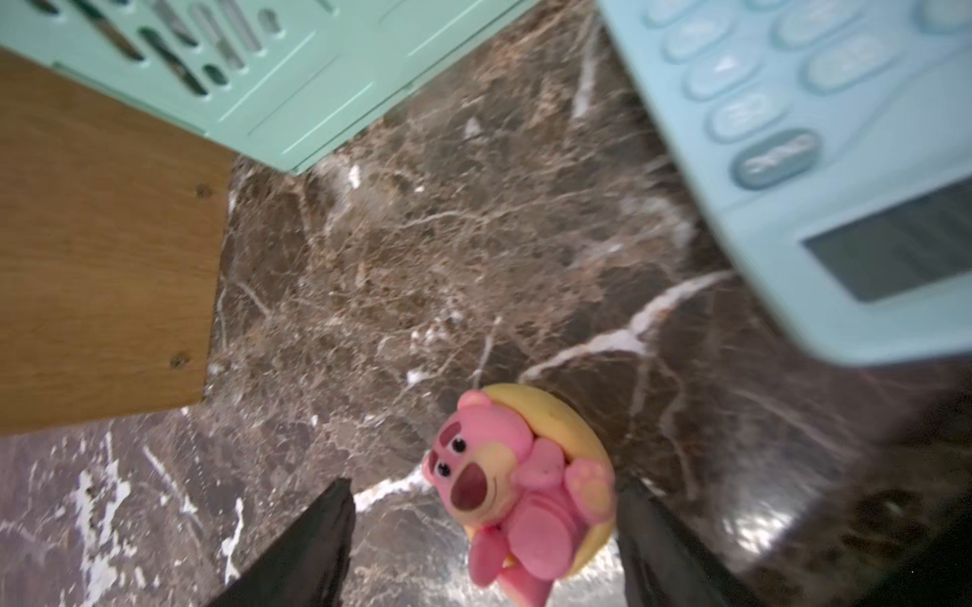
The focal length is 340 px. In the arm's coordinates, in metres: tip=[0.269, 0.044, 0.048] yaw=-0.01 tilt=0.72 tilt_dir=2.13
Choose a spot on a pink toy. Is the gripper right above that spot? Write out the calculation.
Pink toy: at (514, 491)
Spot straight below the gripper: (484, 498)
Error right in the image ≈ 0.008 m
Error up in the image ≈ 0.002 m
Image right, in the arm's axes = (cos(yaw), sin(yaw)) = (cos(-0.01), sin(-0.01)) = (1.000, -0.010)
Image up, in the arm's axes = (-sin(yaw), cos(yaw)) = (0.010, 1.000)
Move = error right × image right + error up × image up = 0.008 × (1.000, -0.010) + 0.002 × (0.010, 1.000) = (0.008, 0.002) m
Goal = tip + move = (0.269, 0.044) + (0.008, 0.002) = (0.277, 0.046) m
Distance to move = √(0.008² + 0.002²) = 0.008 m
Lined up (within 0.02 m)? 0.008 < 0.02, so yes
